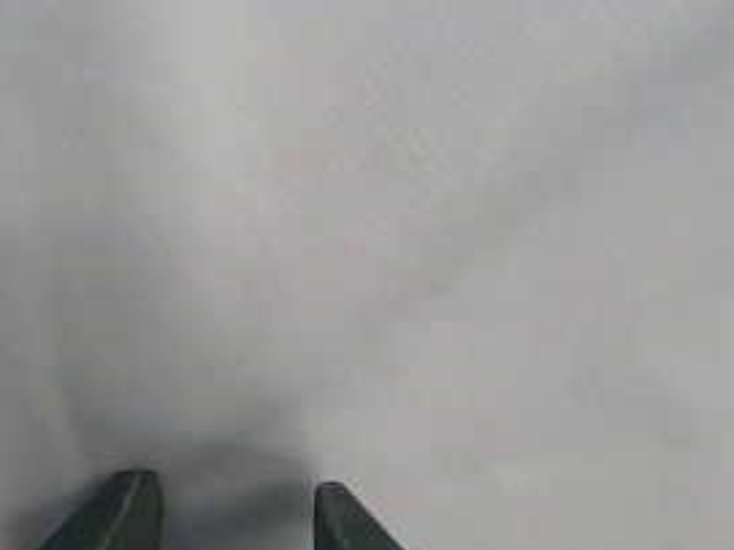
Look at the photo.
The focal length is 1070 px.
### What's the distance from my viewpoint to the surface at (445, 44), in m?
Roughly 0.144 m.

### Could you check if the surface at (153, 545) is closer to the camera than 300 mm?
Yes.

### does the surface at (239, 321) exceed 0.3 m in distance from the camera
No.

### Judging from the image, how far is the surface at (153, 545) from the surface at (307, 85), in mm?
Around 64 mm.

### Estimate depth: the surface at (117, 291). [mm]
The camera is 136 mm from the surface at (117, 291).

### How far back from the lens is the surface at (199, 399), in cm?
The depth is 14.7 cm.

